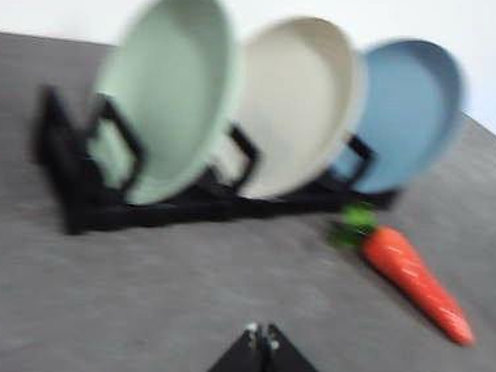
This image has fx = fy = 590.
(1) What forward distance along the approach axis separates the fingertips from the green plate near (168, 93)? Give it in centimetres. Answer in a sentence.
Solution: The axial distance from the jaws to the green plate near (168, 93) is 44.0 cm.
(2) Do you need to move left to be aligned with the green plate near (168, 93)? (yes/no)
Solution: yes
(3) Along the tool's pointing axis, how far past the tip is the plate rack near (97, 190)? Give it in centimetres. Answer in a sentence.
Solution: The axial distance from the jaws to the plate rack near (97, 190) is 36.3 cm.
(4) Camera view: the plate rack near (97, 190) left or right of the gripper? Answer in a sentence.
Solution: In the photo, the plate rack near (97, 190) is found to the left of the gripper.
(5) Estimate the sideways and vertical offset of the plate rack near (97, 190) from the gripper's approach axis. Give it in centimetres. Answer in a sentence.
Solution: The in-plane displacement from the gripper axis to the plate rack near (97, 190) amounts to 13.9 cm left and 7.6 cm down.
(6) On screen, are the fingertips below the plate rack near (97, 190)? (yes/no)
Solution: Yes.
